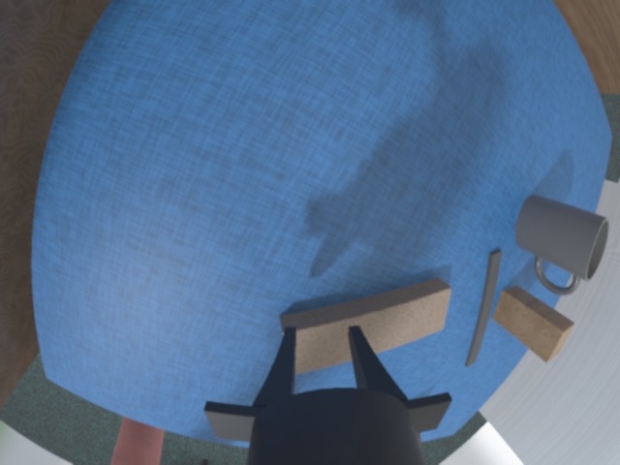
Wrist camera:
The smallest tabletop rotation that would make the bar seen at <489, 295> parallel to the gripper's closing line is 80 degrees.
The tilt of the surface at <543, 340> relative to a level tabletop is 90 degrees.
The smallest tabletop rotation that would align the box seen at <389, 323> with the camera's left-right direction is 6 degrees.
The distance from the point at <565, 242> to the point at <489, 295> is 4 in.
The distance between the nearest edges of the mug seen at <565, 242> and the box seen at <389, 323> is 5 in.
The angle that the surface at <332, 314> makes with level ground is 90 degrees.
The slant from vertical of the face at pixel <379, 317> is 90 degrees.
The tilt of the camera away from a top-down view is 22 degrees.
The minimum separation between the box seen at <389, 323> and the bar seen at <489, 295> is 3 in.
